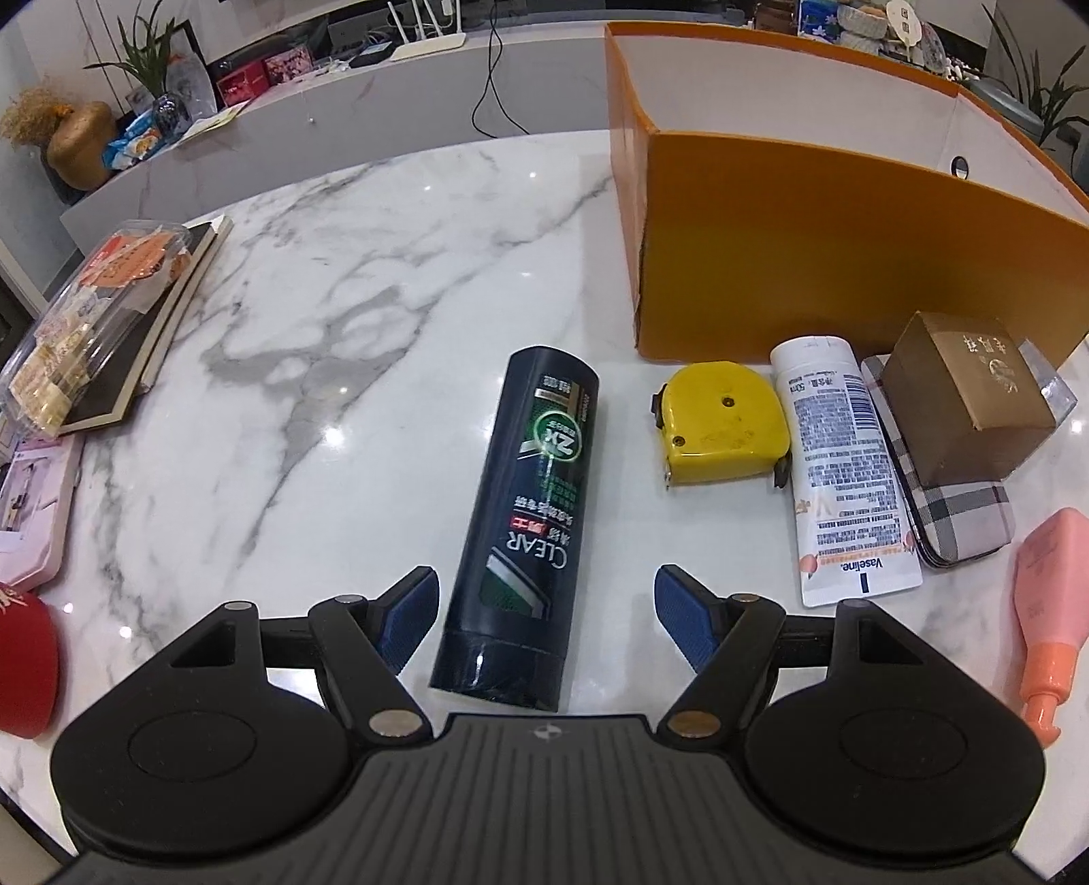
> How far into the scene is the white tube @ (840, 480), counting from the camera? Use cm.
~17.3 centimetres
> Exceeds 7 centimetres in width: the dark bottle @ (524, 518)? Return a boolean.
False
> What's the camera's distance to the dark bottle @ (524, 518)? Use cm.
~16.2 centimetres
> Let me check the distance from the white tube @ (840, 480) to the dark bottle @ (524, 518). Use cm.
~12.2 centimetres
